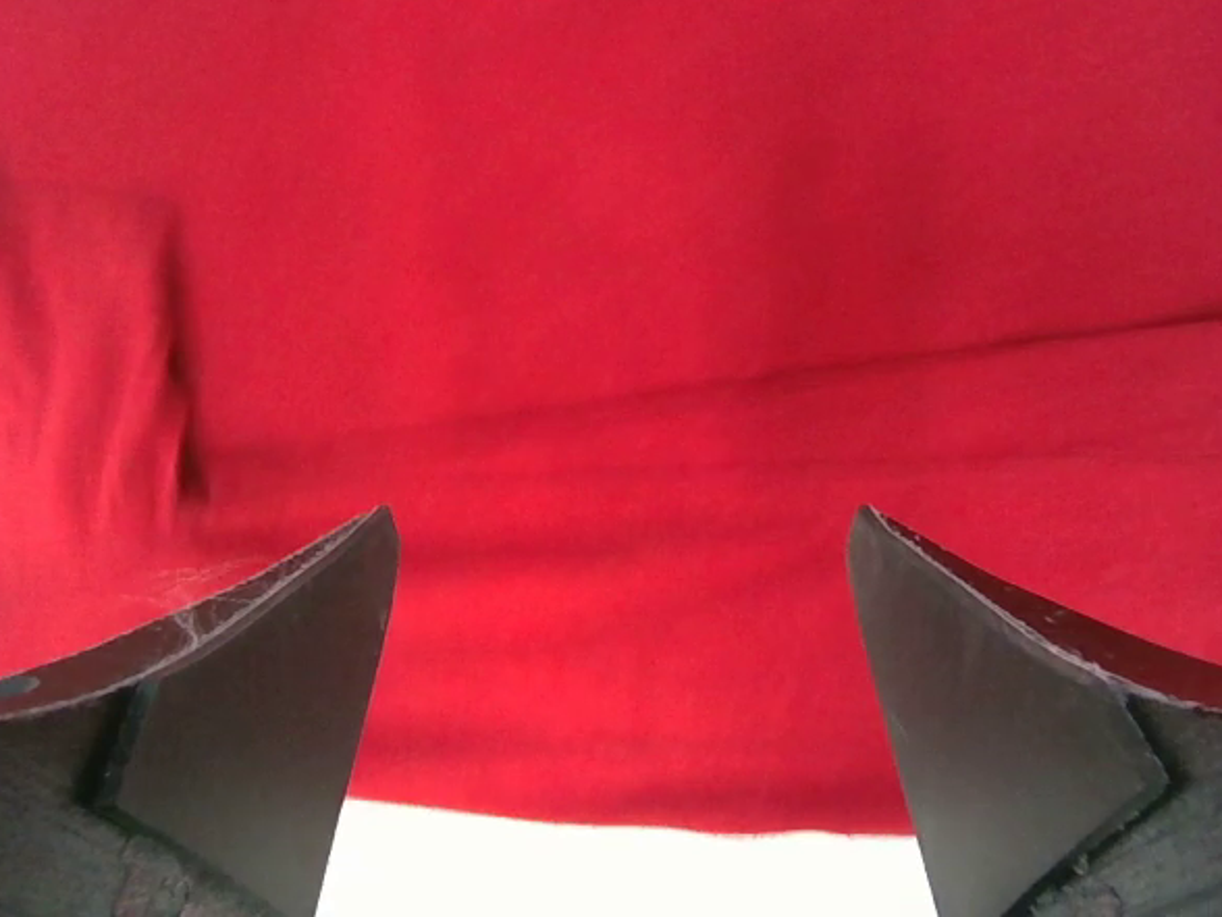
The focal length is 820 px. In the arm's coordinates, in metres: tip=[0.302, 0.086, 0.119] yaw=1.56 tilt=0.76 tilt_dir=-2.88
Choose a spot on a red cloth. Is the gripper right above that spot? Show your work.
Red cloth: at (622, 250)
Spot straight below the gripper: (707, 439)
Offset right in the image ≈ -0.026 m
Offset up in the image ≈ 0.058 m
Image right, in the arm's axes = (cos(yaw), sin(yaw)) = (cos(1.56), sin(1.56)) = (0.011, 1.000)
Image up, in the arm's axes = (-sin(yaw), cos(yaw)) = (-1.000, 0.011)
Move = offset right × image right + offset up × image up = -0.026 × (0.011, 1.000) + 0.058 × (-1.000, 0.011) = (-0.058, -0.025) m
Target = tip + move = (0.302, 0.086) + (-0.058, -0.025) = (0.244, 0.061) m
Distance to move = √((-0.058)² + (-0.025)²) = 0.063 m
Lined up (within 0.02 m)? 0.063 ≥ 0.02, so no
